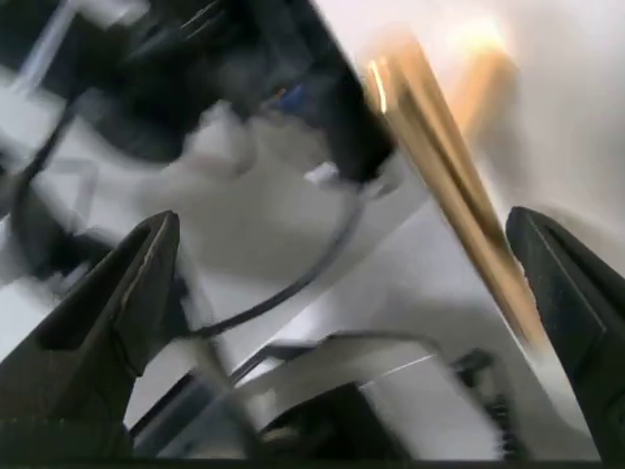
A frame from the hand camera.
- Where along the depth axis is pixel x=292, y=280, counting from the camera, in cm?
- 92.6cm
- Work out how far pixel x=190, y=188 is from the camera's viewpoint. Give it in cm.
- 68.8cm
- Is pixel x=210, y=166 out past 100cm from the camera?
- no
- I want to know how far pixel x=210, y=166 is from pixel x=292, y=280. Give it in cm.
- 34.4cm
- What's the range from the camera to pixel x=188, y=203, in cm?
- 70.6cm
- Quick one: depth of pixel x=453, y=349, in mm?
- 752mm
